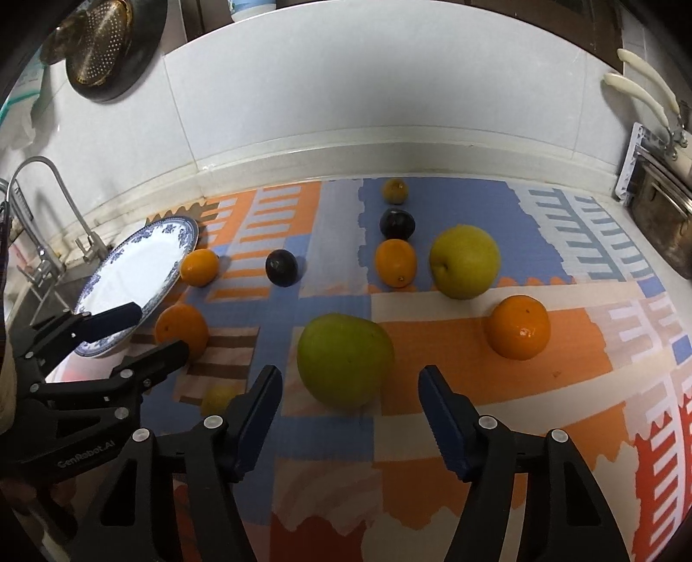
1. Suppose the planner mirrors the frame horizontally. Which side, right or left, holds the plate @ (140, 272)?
right
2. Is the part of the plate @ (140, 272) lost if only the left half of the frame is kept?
no
